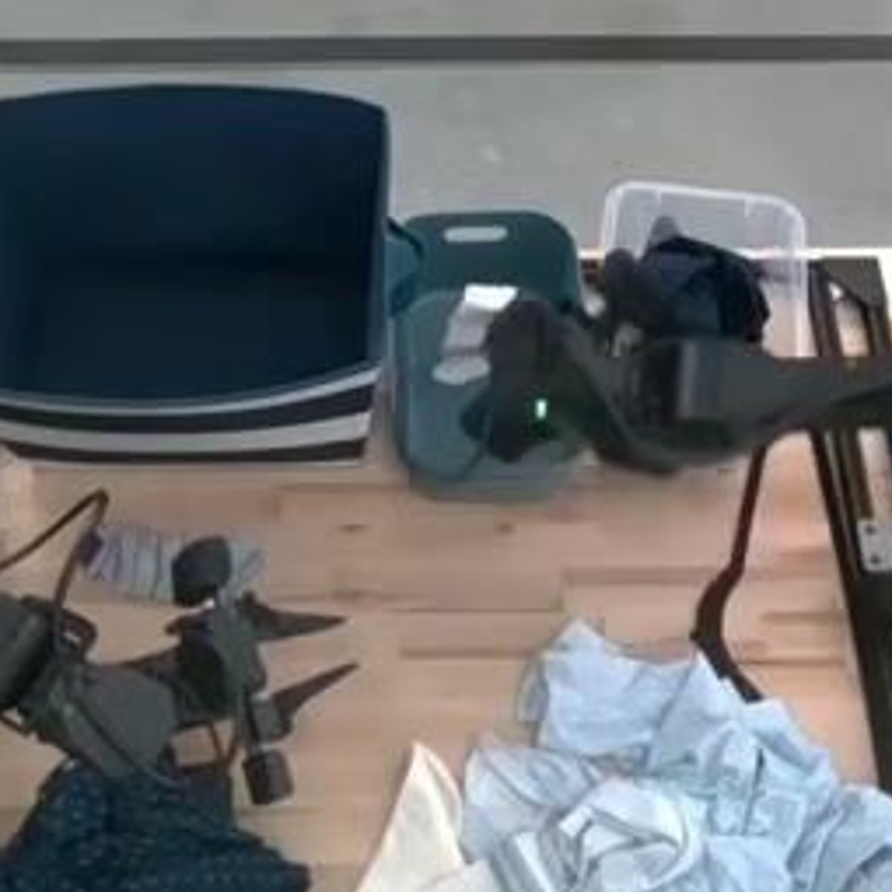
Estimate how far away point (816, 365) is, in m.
0.72
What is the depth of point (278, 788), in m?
0.72
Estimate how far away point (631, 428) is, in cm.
73.9
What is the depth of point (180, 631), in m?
0.72
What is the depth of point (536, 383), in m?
0.74
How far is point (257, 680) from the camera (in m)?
0.70
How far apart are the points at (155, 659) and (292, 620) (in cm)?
10.1
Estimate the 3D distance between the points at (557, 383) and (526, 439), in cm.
16.8
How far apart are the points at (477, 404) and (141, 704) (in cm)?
36.8
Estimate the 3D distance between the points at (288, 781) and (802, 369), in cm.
42.7
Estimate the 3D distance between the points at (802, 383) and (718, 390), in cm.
5.2
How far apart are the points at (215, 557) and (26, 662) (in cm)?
14.0
